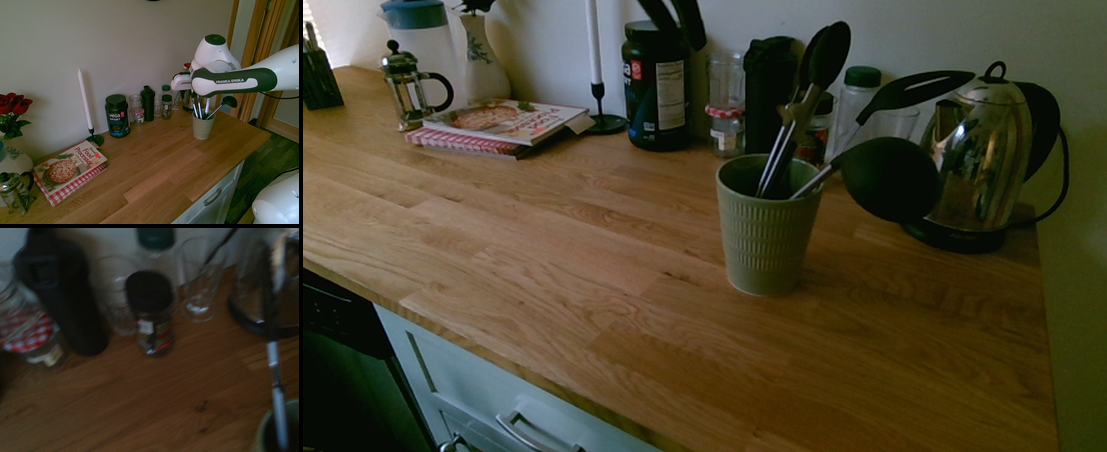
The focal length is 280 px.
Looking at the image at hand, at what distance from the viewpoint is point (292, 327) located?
0.49 meters

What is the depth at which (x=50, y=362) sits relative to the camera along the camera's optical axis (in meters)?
0.46

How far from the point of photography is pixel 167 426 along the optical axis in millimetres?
426

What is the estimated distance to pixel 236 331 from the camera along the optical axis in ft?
1.71

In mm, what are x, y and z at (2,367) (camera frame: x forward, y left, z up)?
(485, 249, -52)

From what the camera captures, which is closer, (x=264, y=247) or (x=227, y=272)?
(x=264, y=247)

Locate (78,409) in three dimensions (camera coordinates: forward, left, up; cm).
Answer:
(44.2, 11.1, -11.2)

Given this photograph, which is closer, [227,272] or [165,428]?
[165,428]

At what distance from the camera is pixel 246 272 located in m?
0.45

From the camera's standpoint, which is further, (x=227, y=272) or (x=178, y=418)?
(x=227, y=272)

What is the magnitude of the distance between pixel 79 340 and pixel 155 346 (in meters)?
0.12

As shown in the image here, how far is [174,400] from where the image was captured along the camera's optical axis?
0.45 meters

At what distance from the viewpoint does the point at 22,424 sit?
428 millimetres

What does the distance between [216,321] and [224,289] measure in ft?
0.28

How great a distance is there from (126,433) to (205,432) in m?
0.12

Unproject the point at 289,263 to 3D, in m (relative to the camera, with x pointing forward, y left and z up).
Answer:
(0.391, -0.190, 0.100)

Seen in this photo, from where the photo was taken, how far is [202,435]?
1.371 ft

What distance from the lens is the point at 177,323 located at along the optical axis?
534 mm

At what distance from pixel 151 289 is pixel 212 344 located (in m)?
0.20

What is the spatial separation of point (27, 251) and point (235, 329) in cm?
36.7

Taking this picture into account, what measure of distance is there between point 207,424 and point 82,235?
34.0cm
